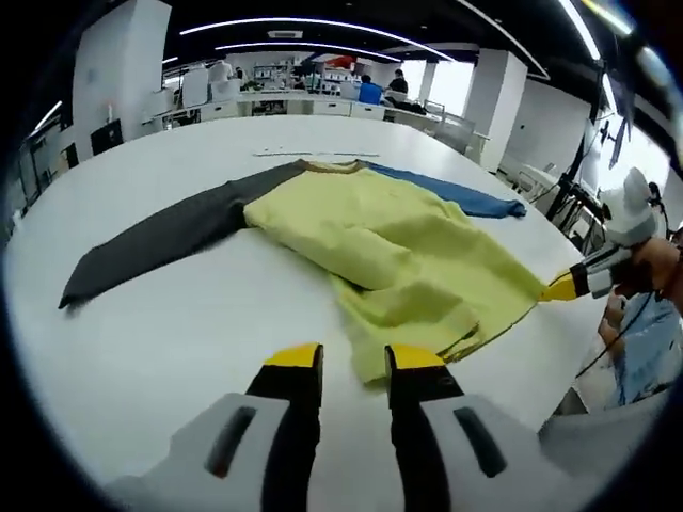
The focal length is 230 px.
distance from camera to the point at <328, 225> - 21.2cm
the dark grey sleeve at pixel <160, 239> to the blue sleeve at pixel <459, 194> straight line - 49.9cm
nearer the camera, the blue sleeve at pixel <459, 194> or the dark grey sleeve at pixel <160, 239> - The dark grey sleeve
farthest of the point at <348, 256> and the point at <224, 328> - The point at <348, 256>
